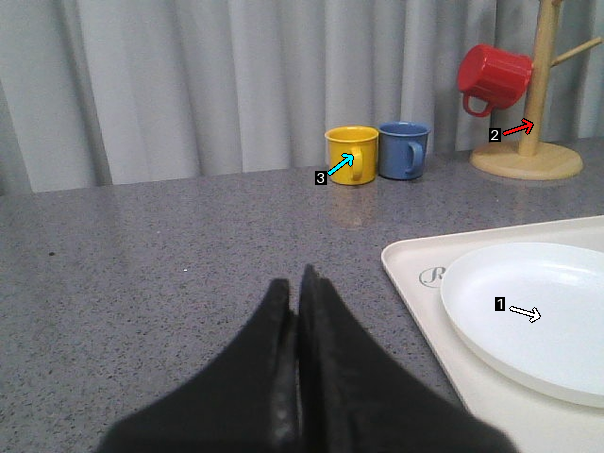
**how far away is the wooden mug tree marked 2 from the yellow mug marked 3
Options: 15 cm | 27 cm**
27 cm

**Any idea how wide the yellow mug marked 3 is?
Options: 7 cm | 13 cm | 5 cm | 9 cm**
7 cm

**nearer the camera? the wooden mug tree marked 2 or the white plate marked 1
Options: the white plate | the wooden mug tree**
the white plate

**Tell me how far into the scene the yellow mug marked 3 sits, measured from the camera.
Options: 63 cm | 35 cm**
63 cm

